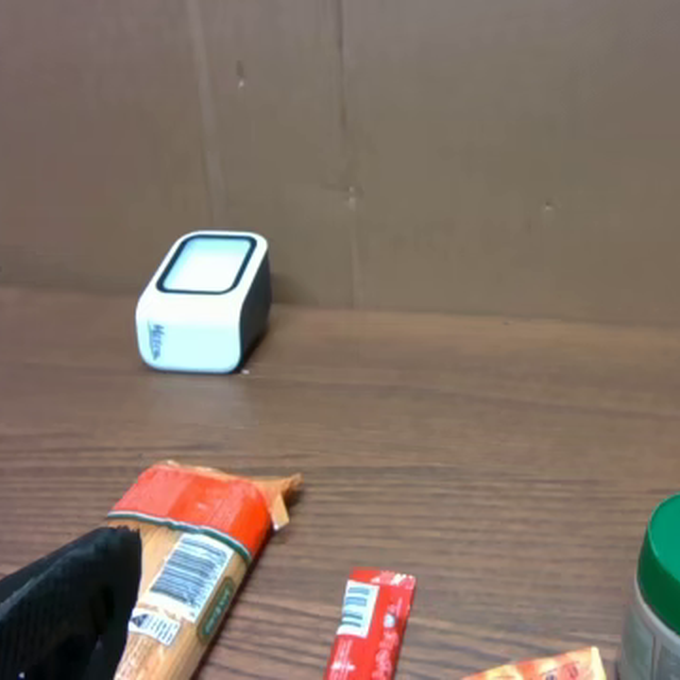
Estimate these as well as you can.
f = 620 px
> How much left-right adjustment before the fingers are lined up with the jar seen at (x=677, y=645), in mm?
Roughly 89 millimetres to the right for the jar seen at (x=677, y=645).
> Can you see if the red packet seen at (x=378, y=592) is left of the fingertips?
yes
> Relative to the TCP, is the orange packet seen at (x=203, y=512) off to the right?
no
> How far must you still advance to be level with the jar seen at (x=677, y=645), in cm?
Close to 8.5 centimetres.
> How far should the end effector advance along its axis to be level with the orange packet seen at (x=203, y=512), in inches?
7.1 inches or so.
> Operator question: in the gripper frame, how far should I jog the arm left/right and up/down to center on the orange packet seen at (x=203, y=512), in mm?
The alignment correction needed for the orange packet seen at (x=203, y=512) in the gripper's frame is 123 millimetres to the left and 145 millimetres down.
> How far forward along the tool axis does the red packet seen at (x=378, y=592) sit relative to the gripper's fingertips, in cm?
About 15.2 centimetres, forward only.
